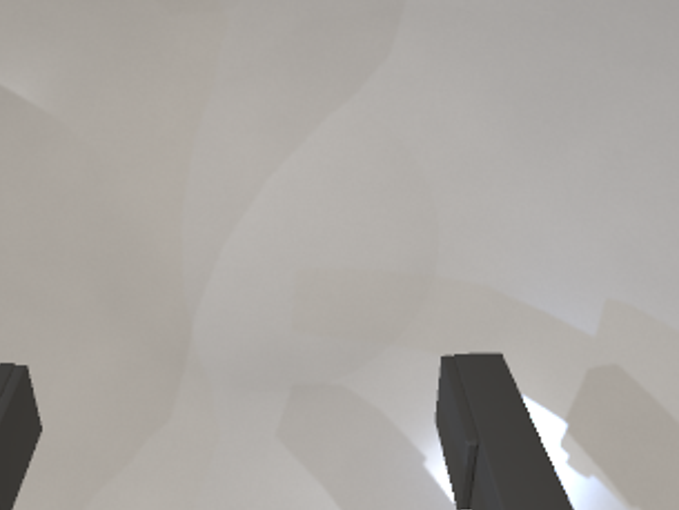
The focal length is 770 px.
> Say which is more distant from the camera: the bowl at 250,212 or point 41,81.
That would be the bowl at 250,212.
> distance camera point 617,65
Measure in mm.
Somewhere near 124 millimeters.
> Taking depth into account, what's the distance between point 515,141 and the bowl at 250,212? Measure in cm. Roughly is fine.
It comes to 6 centimeters.
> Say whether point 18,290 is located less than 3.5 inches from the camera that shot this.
No
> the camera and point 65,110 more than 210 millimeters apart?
No
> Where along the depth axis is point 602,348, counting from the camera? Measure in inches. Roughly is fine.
Roughly 6 inches.
